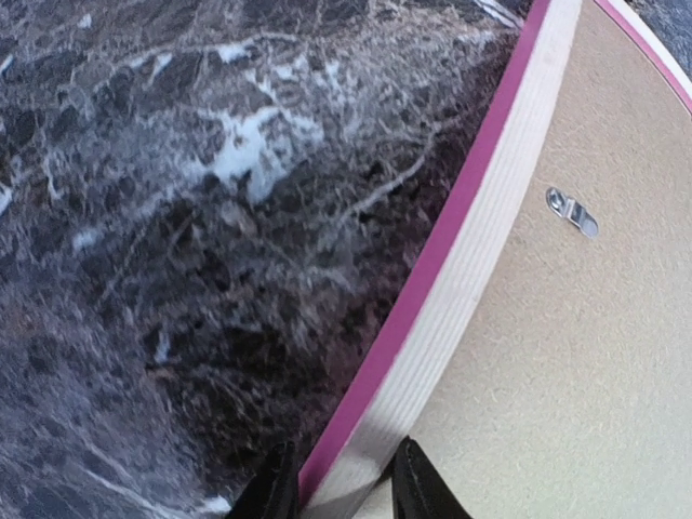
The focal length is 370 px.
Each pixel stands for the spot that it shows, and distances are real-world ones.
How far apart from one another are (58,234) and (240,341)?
0.219ft

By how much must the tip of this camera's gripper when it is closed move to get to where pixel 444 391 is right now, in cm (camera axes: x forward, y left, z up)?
(1.1, -3.0, 1.5)

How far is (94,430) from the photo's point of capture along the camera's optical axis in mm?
92

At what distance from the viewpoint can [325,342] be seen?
0.105 m

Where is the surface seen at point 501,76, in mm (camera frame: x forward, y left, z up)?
(117, -61, 68)

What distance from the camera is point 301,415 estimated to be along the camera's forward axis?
10.4cm

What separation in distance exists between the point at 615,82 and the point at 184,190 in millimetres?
181

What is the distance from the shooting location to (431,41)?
0.112 m

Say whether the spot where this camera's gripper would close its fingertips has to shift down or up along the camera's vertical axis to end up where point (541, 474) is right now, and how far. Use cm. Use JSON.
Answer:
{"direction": "down", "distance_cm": 2.8}

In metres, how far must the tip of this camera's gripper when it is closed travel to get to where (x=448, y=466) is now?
0.038

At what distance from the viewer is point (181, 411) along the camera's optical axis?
98mm

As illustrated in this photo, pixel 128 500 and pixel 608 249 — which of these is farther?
pixel 608 249

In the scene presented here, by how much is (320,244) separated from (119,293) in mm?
61

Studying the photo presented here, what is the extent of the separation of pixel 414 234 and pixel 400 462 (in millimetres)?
65

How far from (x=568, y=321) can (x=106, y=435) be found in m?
0.160

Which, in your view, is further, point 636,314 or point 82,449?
point 636,314

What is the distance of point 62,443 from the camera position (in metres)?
0.090

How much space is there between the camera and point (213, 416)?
99 mm

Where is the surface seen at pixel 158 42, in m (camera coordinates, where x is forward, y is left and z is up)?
(0.097, 0.058, 0.071)

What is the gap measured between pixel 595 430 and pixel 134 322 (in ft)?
0.576

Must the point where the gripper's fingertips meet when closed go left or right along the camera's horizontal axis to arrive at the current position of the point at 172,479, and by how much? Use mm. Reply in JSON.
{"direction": "left", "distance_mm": 55}

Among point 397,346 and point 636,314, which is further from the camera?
point 636,314

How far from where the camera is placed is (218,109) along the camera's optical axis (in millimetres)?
101

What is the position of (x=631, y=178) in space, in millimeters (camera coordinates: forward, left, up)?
(120, -125, 35)

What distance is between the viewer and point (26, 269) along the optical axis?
9.0 cm
